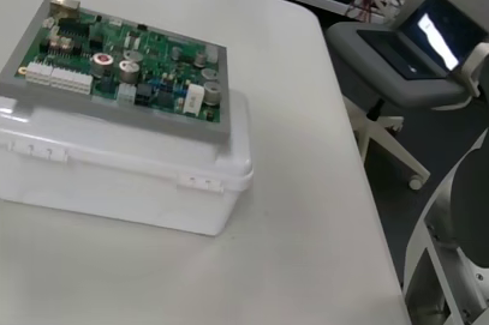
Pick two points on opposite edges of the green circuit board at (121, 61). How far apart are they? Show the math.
Physical size ≈ 16.9 cm
Opposite edges: (33, 39), (217, 85)
Size in the image = √((217 - 33)² + (85 - 39)²) = 190 px
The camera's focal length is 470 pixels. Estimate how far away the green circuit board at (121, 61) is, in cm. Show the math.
Depth = focal length · physical size / size in the image = 470 · 16.9 / 190 = 41.8 cm
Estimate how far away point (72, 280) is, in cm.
44.8
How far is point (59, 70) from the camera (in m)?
0.39
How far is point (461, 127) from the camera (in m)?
2.57
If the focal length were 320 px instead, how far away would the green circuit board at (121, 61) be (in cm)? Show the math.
Depth = focal length · physical size / size in the image = 320 · 16.9 / 190 = 28.5 cm
